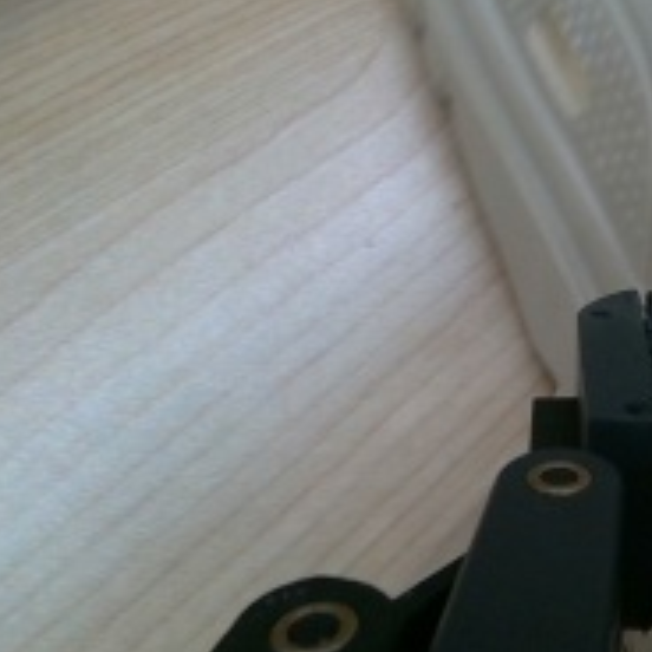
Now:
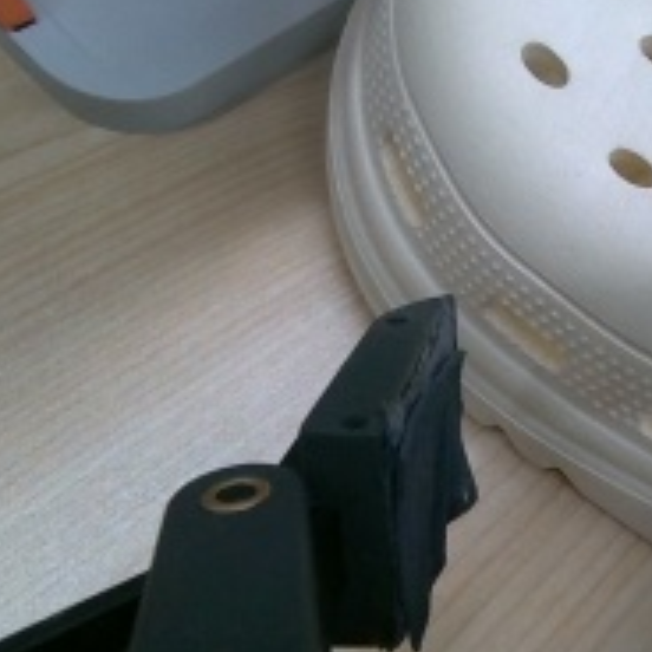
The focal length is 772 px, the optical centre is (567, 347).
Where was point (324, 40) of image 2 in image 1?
out of view
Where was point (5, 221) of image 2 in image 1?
out of view
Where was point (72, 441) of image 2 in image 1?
out of view
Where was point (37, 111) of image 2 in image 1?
out of view
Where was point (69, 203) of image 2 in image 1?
out of view
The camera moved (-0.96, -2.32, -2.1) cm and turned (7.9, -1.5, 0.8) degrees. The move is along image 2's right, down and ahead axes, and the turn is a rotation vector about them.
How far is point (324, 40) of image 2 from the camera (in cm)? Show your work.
In image 1: out of view, so can't triangulate
Estimated depth ≈ 19.5 cm
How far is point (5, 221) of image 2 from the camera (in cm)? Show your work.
In image 1: out of view, so can't triangulate
Estimated depth ≈ 16.0 cm
